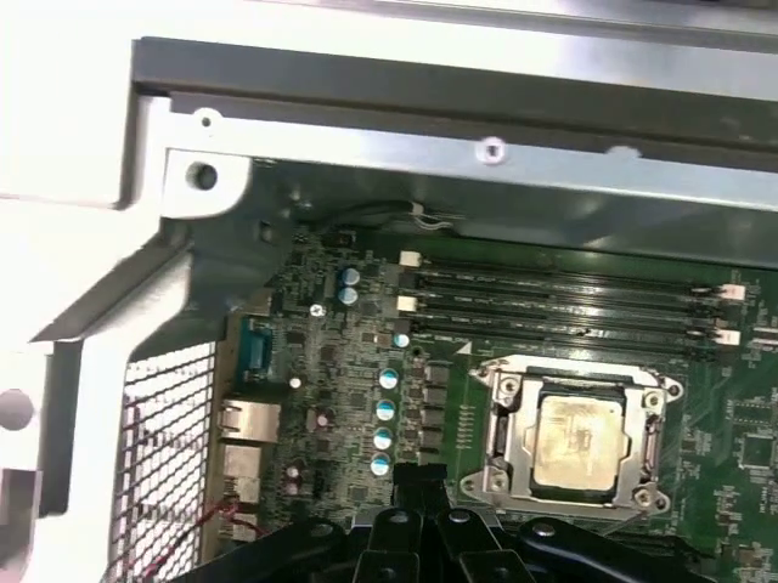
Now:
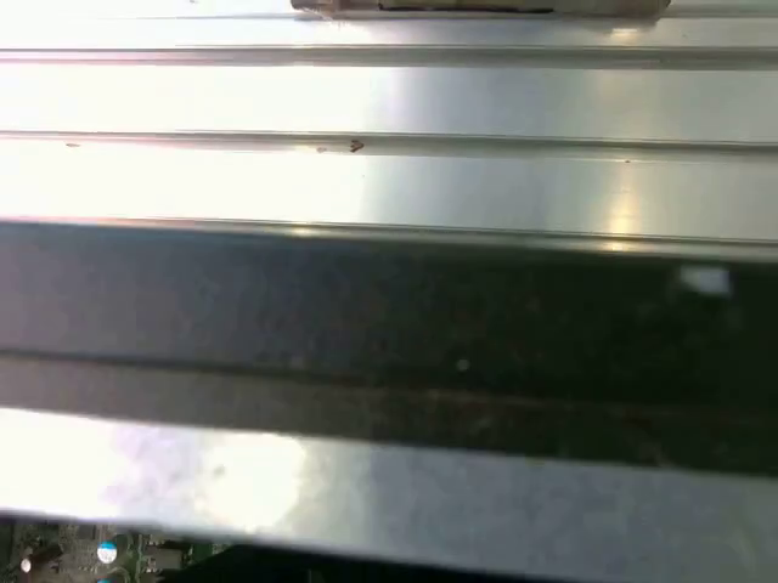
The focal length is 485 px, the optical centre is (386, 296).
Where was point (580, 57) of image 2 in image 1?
[735, 39]
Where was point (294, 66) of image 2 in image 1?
[504, 27]
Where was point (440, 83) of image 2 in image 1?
[623, 53]
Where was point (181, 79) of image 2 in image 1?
[405, 30]
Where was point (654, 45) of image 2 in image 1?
out of view
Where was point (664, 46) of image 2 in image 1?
out of view
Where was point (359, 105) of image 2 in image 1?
[556, 65]
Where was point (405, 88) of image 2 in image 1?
[594, 54]
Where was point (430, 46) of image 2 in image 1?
[618, 21]
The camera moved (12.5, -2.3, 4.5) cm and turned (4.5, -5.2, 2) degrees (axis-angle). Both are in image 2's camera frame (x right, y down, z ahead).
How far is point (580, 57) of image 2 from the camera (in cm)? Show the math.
Same point in image 1: (735, 39)
Lens distortion: small
Without the rotation = (735, 39) rotated by (-4.5, 5.2, -2) degrees = (781, 57)
Disparity in x = 781 − 580 = 201 px
Pixels from centre = 781 − 386 = 395 px
Depth = (focal length × move right − pixels from centre × move ahead) / disparity = (485 × 12.5 − 395 × 4.5) / 201 = (6062.5 − 1777.5) / 201 = 4285 / 201 = 21.3 cm
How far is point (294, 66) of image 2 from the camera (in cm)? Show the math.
Same point in image 1: (504, 27)
Lens distortion: small
Without the rotation = (504, 27) rotated by (-4.5, 5.2, -2) degrees = (537, 64)
Disparity in x = 537 − 294 = 243 px
Pixels from centre = 537 − 386 = 151 px
Depth = (focal length × move right − pixels from centre × move ahead) / disparity = (485 × 12.5 − 151 × 4.5) / 243 = (6062.5 − 679.5) / 243 = 5383 / 243 = 22.2 cm
